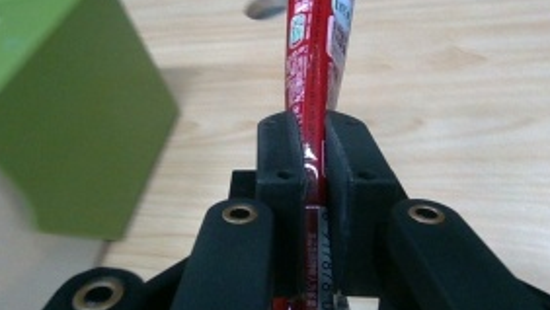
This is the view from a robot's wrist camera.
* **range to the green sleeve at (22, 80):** 20.0 centimeters
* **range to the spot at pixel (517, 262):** 21.4 centimeters
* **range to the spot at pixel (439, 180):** 25.4 centimeters
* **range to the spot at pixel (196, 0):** 47.4 centimeters
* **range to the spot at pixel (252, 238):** 6.7 centimeters
